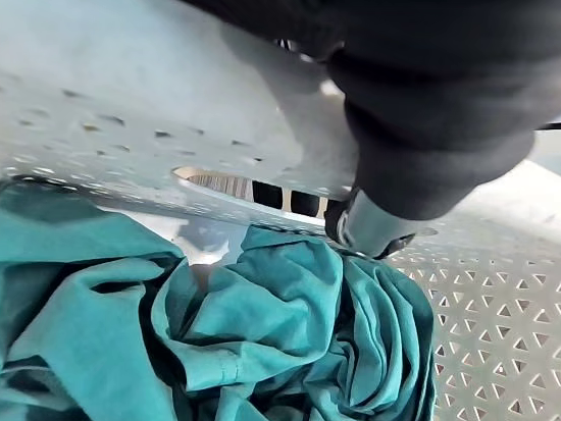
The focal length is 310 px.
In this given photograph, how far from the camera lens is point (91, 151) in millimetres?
95

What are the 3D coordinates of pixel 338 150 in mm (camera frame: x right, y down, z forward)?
(14, -15, 74)

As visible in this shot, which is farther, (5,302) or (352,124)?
(5,302)

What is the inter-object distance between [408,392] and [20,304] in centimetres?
20.2

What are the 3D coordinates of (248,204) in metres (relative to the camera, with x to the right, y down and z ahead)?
(-0.014, -0.003, 0.135)

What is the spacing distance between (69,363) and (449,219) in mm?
151

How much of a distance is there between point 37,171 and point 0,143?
3.1cm

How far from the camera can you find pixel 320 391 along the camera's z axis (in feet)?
0.545

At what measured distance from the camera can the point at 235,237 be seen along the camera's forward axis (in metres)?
0.224

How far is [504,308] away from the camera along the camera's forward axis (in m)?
0.206

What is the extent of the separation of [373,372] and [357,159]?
140mm

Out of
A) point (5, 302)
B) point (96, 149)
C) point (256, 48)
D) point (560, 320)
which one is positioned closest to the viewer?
point (256, 48)

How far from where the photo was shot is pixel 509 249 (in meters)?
0.150

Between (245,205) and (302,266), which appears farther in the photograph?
(302,266)

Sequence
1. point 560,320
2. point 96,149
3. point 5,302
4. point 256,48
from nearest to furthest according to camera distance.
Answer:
point 256,48, point 96,149, point 5,302, point 560,320

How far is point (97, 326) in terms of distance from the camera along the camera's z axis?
129 millimetres

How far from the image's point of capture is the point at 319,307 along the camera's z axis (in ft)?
0.542

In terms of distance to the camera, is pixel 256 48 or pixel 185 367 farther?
pixel 185 367

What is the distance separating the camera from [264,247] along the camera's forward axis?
0.634ft

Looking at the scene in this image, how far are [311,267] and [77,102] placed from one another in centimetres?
14.2

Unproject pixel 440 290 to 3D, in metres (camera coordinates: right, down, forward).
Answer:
(0.125, 0.062, 0.236)

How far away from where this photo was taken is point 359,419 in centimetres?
16.9
